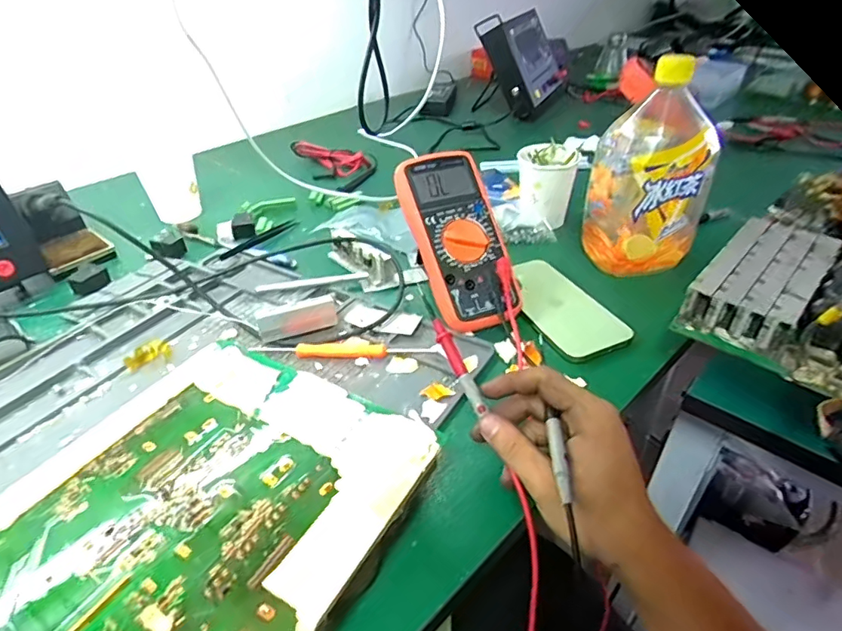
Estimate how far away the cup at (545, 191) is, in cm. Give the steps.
Edges: (551, 142), (551, 229)
Physical size ≈ 10.4 cm
Size in pixels = 229 - 142 = 87 px
Focal length ≈ 520 px
Distance = focal length × physical size / size in pixels = 520 × 10.4 / 87 = 62.2 cm
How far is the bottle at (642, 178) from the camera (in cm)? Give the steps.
Edges: (685, 54), (623, 277)
Physical size ≈ 22.7 cm
Size in pixels = √((685 - 623)² + (277 - 54)²) = 231 px
Distance = focal length × physical size / size in pixels = 520 × 22.7 / 231 = 51.1 cm
